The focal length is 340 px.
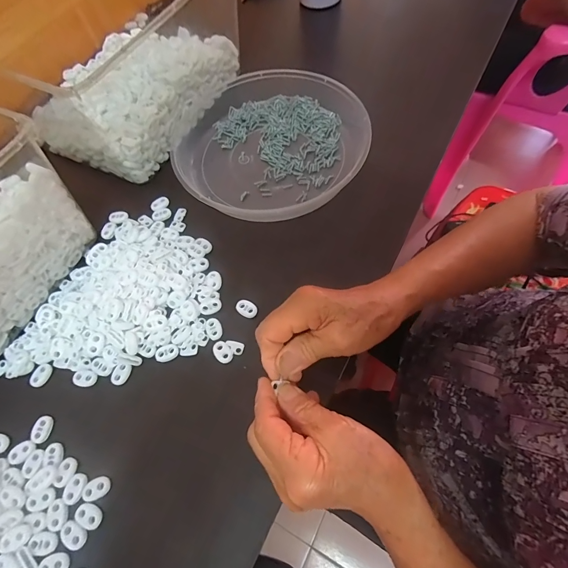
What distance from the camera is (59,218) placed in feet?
1.135

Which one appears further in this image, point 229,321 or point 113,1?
point 113,1

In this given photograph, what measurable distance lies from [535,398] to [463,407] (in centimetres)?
7.2

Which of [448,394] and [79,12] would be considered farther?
[79,12]

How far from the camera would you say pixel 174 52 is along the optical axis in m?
0.431

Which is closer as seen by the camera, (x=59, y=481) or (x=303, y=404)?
(x=303, y=404)

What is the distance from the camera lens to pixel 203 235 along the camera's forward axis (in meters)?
0.388

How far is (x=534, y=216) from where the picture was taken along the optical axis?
29.9cm

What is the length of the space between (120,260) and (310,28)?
22.69 inches

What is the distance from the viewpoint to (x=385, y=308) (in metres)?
0.253

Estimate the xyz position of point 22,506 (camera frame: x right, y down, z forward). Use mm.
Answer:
(-212, 181, 274)

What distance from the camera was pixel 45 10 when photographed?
0.513 meters

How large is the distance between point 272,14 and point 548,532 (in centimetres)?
81.1

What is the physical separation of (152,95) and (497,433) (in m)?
0.493

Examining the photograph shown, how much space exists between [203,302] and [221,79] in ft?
1.137

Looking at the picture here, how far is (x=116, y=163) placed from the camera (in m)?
0.408

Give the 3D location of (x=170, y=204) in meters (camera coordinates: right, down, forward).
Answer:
(-0.140, -0.097, 0.415)

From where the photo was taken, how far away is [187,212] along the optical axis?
0.405 m

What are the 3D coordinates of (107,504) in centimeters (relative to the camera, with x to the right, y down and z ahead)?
(-14.4, 18.0, 27.6)

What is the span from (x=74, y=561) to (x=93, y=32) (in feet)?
2.440

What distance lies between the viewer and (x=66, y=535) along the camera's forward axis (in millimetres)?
265

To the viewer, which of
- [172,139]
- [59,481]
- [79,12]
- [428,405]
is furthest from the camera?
[79,12]

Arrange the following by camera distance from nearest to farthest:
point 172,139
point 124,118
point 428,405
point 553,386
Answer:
point 553,386 < point 428,405 < point 124,118 < point 172,139
